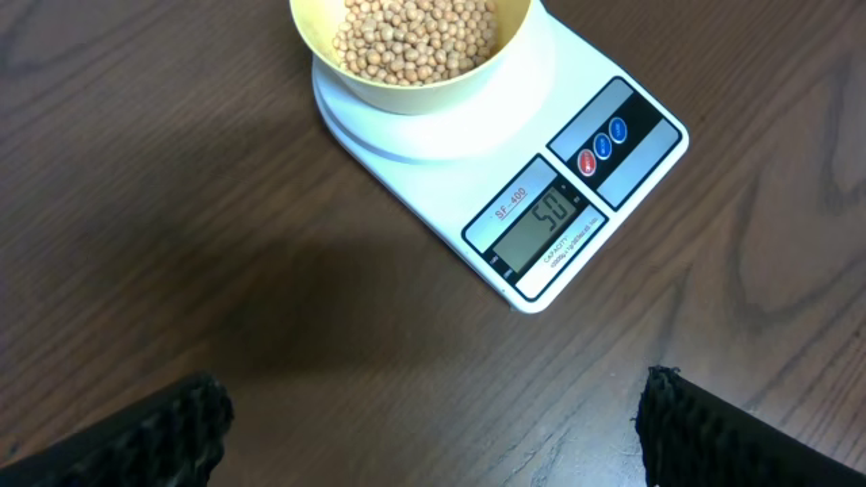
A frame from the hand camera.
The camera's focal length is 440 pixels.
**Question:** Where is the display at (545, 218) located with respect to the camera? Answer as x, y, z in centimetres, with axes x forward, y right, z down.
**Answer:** [24.7, 6.0, -1.5]

